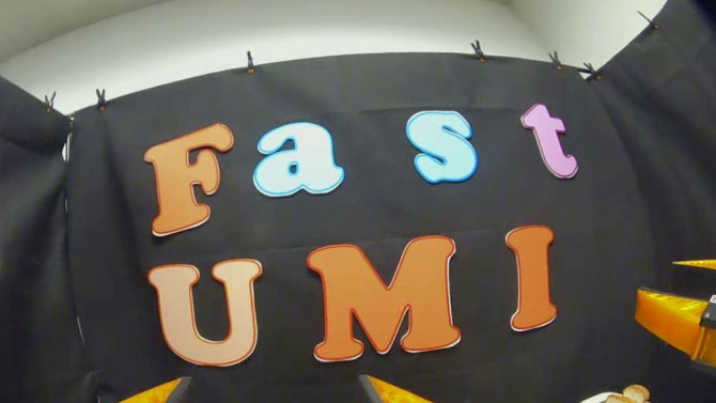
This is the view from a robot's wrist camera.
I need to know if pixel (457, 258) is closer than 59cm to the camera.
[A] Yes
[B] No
B
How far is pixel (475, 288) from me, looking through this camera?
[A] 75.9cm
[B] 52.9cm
A
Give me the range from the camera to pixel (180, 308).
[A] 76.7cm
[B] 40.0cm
A
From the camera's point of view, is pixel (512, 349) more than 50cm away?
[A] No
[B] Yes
B
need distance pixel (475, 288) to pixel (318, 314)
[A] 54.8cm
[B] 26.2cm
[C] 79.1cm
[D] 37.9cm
D
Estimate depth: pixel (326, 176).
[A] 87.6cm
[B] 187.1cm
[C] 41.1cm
A
